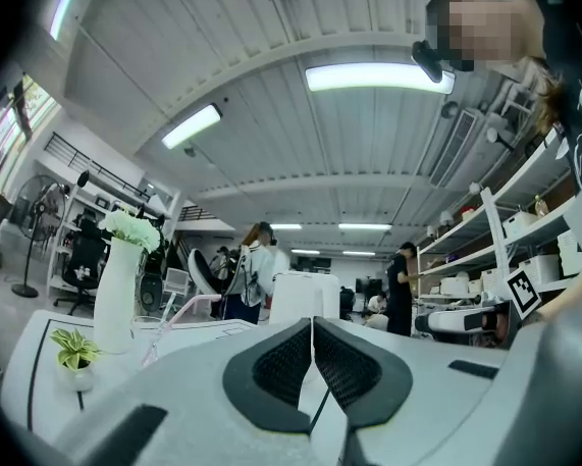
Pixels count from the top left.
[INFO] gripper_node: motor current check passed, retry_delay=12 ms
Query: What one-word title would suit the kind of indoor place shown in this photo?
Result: Workshop
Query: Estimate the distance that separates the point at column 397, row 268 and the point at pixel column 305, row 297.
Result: Approximately 2.07m.
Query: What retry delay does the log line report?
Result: 12 ms
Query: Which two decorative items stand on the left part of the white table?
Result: white vase with pale flowers, small potted plant
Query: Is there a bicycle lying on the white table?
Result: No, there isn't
